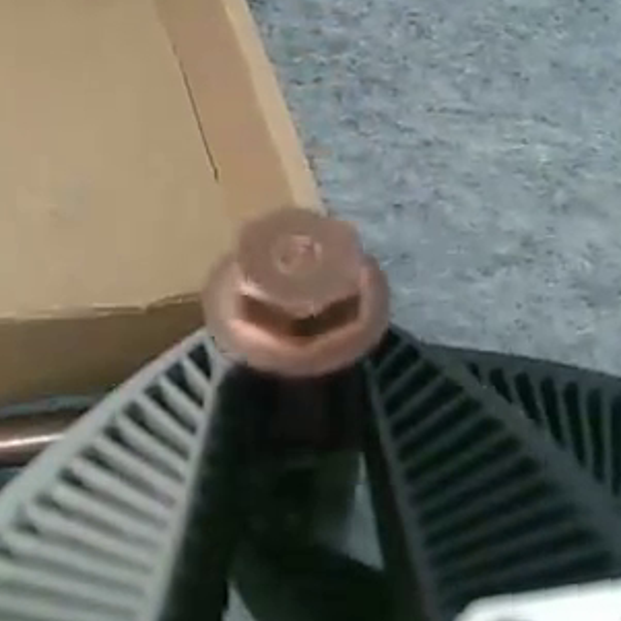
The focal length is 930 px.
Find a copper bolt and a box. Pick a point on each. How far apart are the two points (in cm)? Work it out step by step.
Copper bolt: at (293, 302), depth ≈ 11.1 cm
Box: at (5, 122), depth ≈ 23.6 cm
Difference in the image plane ≈ 8.8 cm
Depth difference = 23.6 − 11.1 = 12.5 cm
Total distance = √(difference in the image plane² + depth difference²) = √(8.8² + 12.5²) = 15.3 cm
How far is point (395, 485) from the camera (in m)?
0.096
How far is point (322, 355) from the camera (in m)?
0.114
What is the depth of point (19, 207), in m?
0.224
